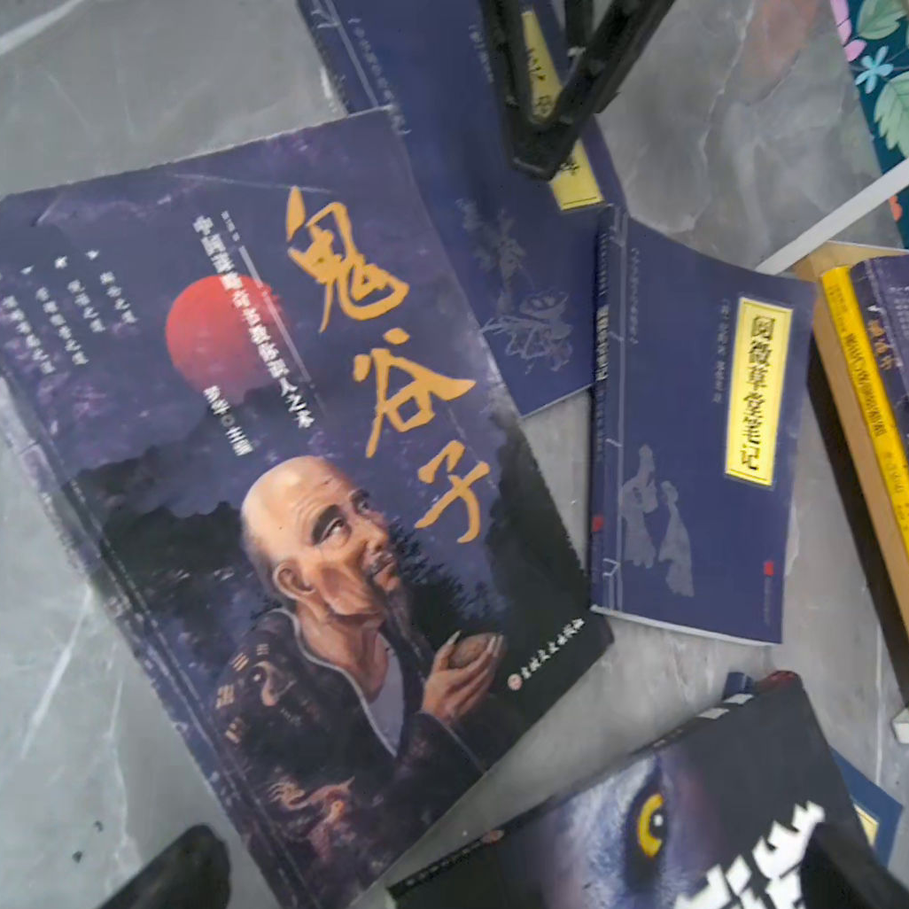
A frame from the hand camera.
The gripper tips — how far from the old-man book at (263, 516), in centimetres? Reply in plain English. Distance from the fingertips to the old-man book at (263, 516): 12.9 centimeters.
